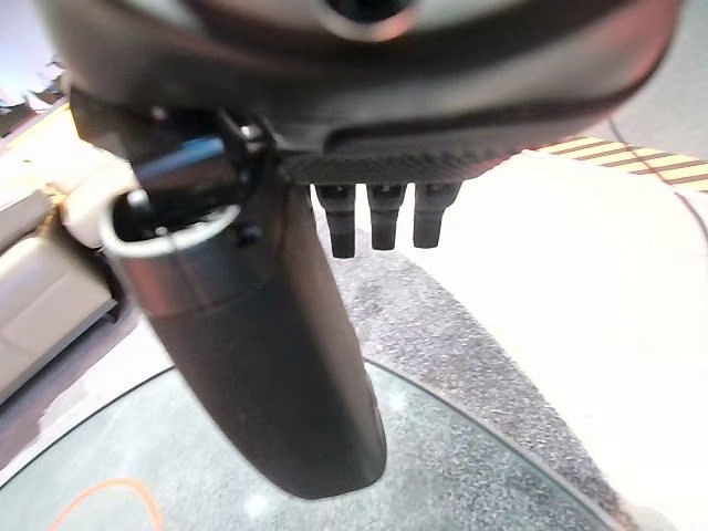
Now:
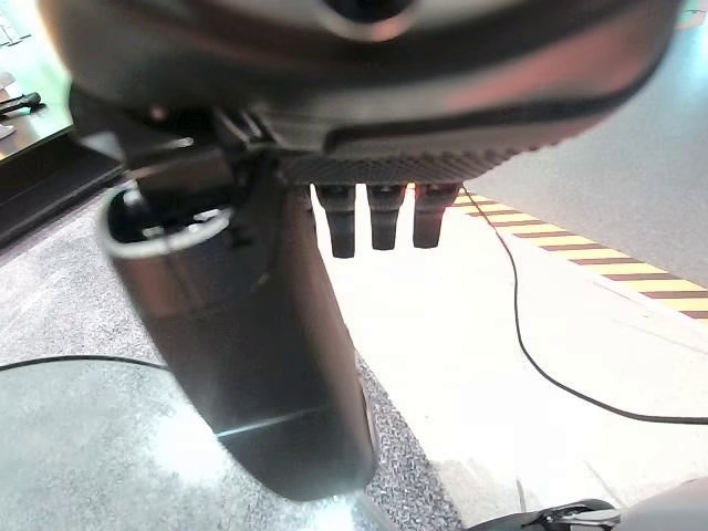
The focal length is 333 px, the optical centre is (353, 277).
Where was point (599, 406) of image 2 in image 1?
out of view
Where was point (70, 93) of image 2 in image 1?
on the gripper
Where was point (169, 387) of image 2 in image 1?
hidden
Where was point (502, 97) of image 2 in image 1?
on the gripper
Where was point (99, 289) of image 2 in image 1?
hidden
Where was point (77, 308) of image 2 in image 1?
hidden
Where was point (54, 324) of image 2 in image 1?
hidden
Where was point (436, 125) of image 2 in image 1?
on the gripper
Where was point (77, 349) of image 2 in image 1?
hidden
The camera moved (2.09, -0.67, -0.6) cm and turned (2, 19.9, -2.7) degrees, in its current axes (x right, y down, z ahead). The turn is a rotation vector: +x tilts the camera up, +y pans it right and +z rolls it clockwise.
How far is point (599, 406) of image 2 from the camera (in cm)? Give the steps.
In image 1: out of view, so can't triangulate
Estimated depth ≈ 42.8 cm
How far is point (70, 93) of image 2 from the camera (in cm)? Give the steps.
In image 1: it moves with the camera, so can't triangulate
Estimated depth ≈ 4.1 cm
